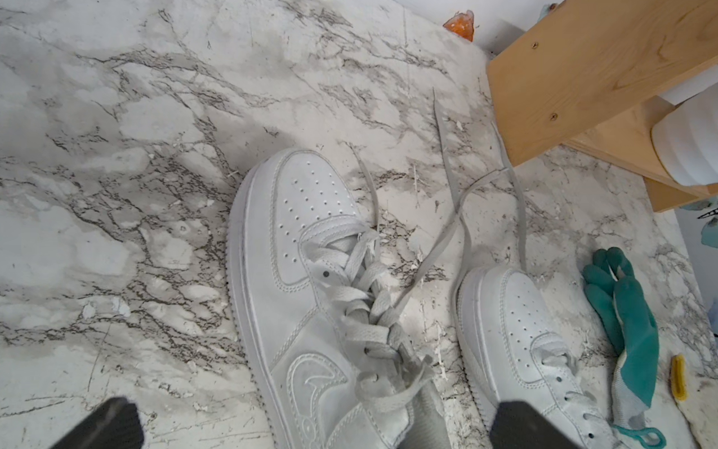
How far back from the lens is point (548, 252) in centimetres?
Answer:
49.6cm
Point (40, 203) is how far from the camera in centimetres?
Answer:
21.7cm
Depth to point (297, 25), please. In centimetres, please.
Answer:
37.7cm
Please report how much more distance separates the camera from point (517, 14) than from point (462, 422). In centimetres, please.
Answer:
17.8cm
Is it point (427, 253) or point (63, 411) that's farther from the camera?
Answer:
Point (427, 253)
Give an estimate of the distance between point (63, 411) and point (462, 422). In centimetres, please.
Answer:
30.5cm
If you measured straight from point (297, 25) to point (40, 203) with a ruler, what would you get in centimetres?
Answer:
27.8cm
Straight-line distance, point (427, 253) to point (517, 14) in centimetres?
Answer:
36.1cm
